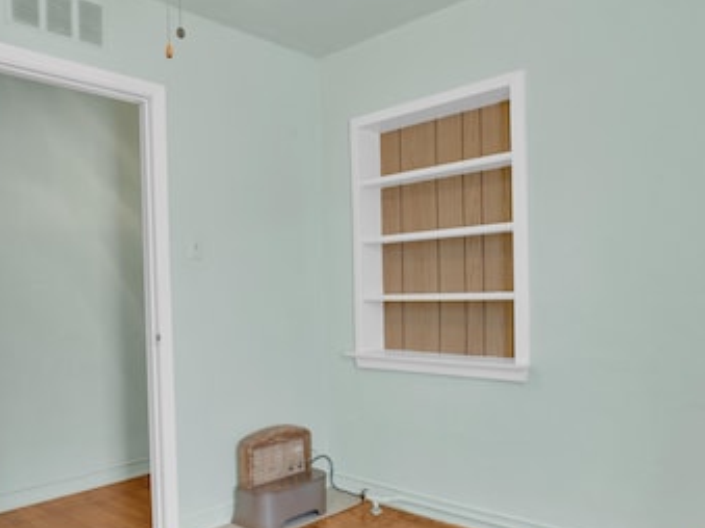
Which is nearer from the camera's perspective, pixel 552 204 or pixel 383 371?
pixel 552 204

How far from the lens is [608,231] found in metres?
2.58

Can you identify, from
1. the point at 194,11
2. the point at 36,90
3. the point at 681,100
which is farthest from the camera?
the point at 36,90

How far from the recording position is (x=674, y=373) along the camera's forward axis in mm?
2406

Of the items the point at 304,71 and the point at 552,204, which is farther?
the point at 304,71

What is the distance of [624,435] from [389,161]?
1.78 meters

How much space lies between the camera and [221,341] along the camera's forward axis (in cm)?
307

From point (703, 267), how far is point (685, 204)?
235mm

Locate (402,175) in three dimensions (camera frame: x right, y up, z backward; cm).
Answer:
(24, 44, -323)

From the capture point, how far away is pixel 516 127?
2.81 m

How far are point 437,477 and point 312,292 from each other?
3.90ft

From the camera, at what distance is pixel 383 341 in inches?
138

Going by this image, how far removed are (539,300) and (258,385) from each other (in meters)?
1.44

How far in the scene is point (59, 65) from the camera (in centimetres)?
251

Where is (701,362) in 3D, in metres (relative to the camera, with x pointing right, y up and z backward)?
(1.25, -0.36, -2.35)

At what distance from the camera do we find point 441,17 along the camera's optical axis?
121 inches

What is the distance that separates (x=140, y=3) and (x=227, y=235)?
1098 mm

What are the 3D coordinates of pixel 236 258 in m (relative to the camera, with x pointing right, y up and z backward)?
(-0.59, 0.02, -3.16)

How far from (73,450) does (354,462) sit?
163 centimetres

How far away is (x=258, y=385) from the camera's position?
127 inches

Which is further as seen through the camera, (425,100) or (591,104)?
(425,100)

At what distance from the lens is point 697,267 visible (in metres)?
2.36

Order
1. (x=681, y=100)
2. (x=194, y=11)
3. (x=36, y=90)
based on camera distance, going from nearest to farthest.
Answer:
(x=681, y=100), (x=194, y=11), (x=36, y=90)
